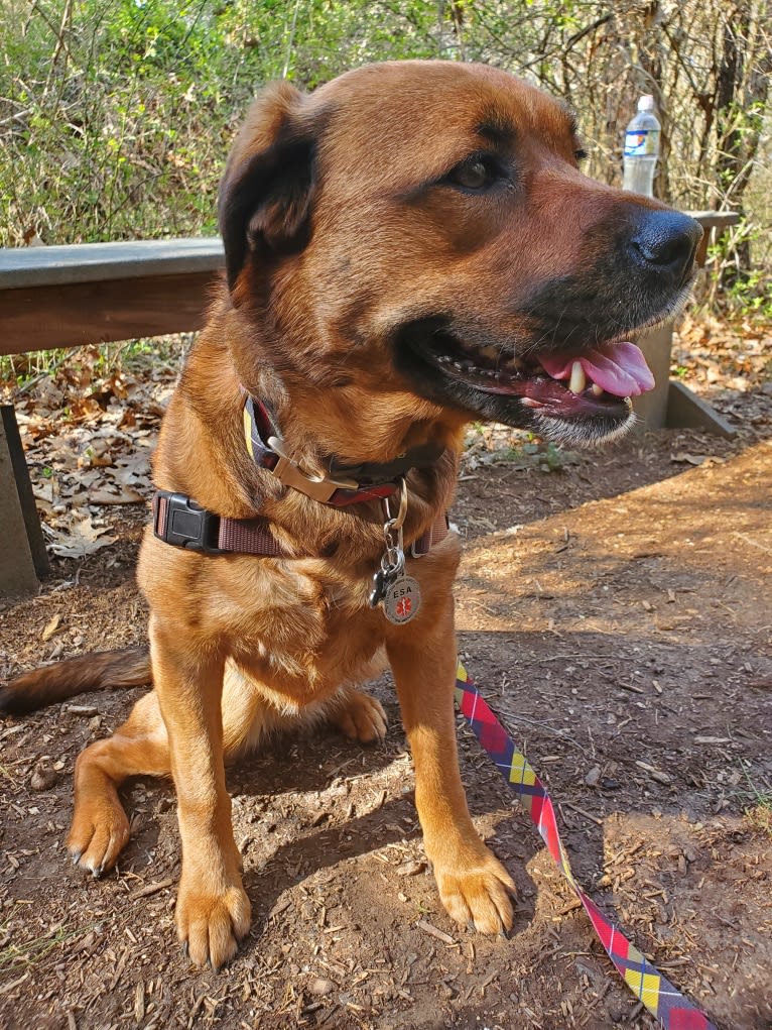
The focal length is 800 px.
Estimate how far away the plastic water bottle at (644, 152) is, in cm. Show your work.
Opposite edges: (647, 94), (636, 194)
Actual span: about 22.8 cm
Span in pixels = sqrt((647 - 636)^2 + (194 - 94)^2) = 101 px
Depth = focal length * actual span / span in pixels = 800 * 22.8 / 101 = 180.6 cm
